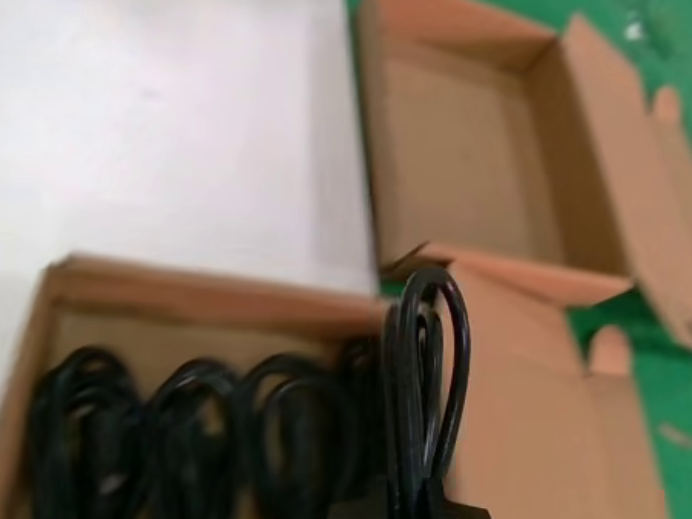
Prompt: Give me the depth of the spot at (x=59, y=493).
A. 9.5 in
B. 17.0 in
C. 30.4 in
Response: A.

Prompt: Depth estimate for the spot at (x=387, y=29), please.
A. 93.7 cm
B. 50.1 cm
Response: B.

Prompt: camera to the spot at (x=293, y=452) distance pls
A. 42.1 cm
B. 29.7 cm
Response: B.

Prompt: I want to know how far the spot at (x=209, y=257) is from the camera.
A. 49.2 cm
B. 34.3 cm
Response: B.

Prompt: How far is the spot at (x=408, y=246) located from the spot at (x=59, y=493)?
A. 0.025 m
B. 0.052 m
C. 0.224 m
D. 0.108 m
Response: C.

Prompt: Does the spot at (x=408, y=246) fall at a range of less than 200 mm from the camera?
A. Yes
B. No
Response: B.

